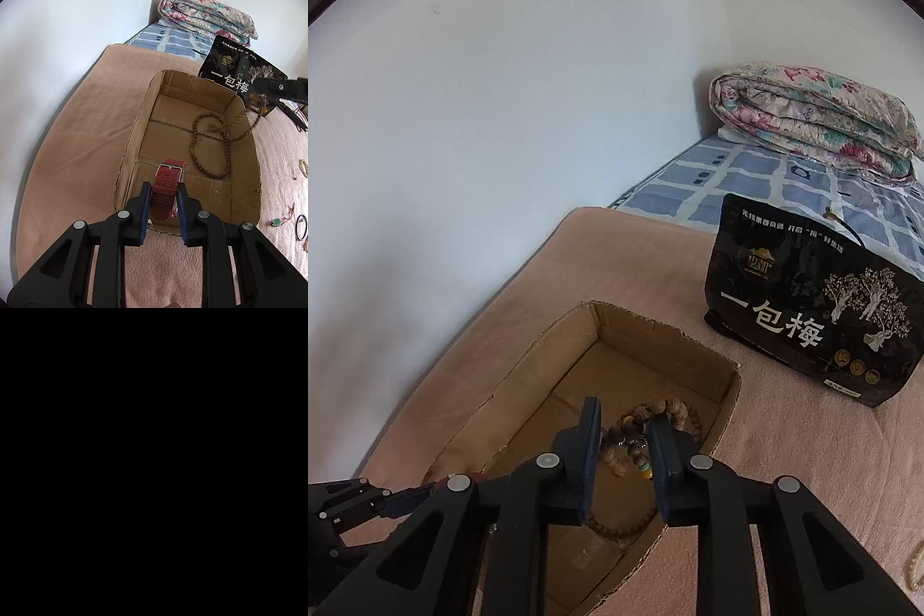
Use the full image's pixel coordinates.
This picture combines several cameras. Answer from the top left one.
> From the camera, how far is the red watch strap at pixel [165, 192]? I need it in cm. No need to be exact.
About 11 cm.
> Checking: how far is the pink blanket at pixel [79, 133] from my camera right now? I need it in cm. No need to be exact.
22 cm or so.
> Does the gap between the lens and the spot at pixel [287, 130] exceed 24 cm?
Yes.
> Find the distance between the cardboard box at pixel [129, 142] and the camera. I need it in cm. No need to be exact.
Roughly 16 cm from the viewpoint.
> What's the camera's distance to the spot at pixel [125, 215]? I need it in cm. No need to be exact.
Depth: 8 cm.
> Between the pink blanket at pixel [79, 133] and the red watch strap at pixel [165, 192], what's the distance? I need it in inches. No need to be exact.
My estimate is 7 in.
